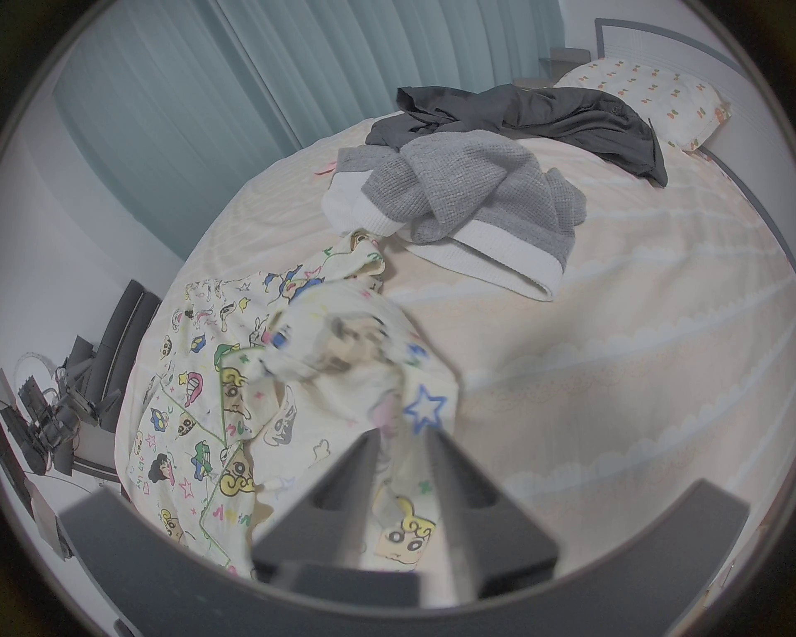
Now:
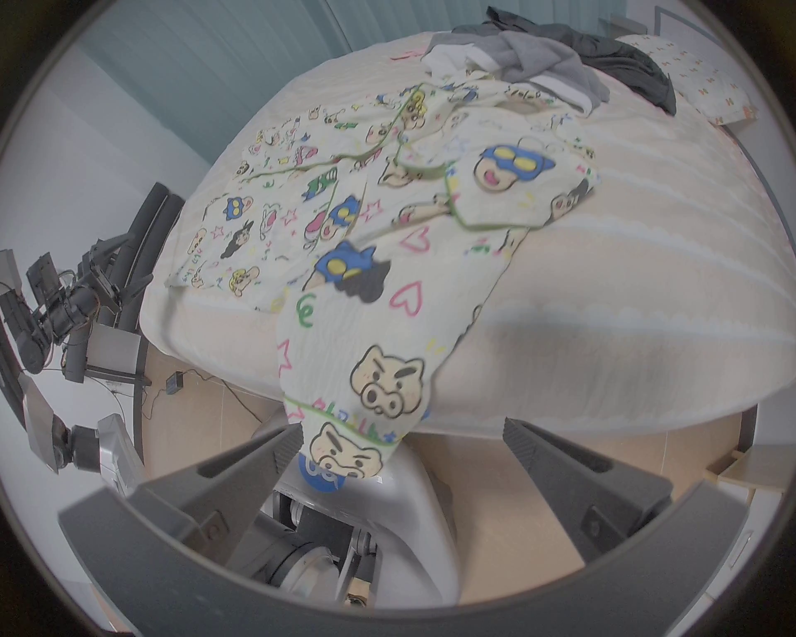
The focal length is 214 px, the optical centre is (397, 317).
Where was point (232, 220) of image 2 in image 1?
[159, 431]
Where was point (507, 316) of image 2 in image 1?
out of view
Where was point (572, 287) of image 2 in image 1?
out of view
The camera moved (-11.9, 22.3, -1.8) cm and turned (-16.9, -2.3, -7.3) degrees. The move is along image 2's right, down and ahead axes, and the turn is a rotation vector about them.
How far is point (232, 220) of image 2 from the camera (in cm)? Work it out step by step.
Match in image 1: (159, 431)
Lens distortion: too large to triangulate
Estimated depth ≈ 26.7 cm
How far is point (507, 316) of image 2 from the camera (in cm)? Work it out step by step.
Match in image 1: out of view, so can't triangulate
Estimated depth ≈ 12.8 cm
